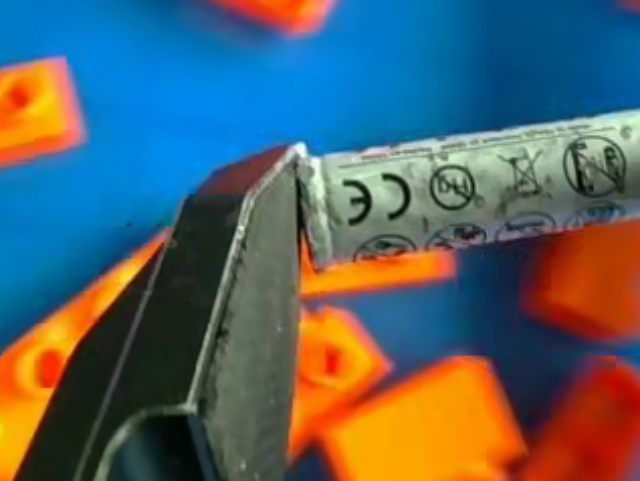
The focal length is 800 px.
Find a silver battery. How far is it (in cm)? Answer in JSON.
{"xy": [451, 190], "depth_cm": 10.2}
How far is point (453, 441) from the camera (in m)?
0.15
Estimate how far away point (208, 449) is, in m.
0.06
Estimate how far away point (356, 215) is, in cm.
10.1
